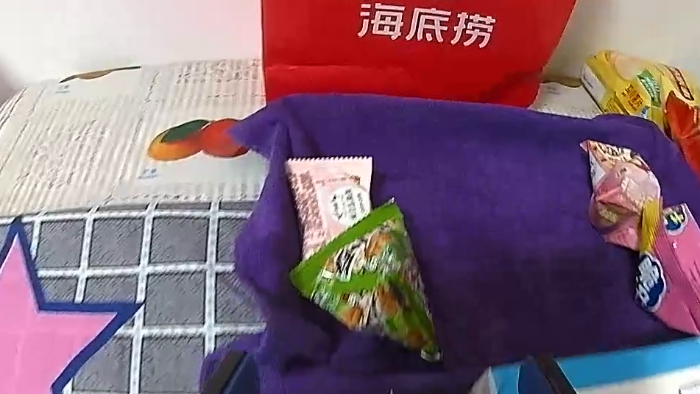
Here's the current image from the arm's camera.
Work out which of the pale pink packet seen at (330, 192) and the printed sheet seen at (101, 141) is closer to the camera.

pale pink packet

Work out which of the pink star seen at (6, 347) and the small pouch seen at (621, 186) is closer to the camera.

pink star

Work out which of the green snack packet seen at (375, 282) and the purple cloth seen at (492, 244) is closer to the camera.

green snack packet

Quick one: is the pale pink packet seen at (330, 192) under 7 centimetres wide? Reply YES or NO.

YES

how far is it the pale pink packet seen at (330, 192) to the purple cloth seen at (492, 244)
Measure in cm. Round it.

11

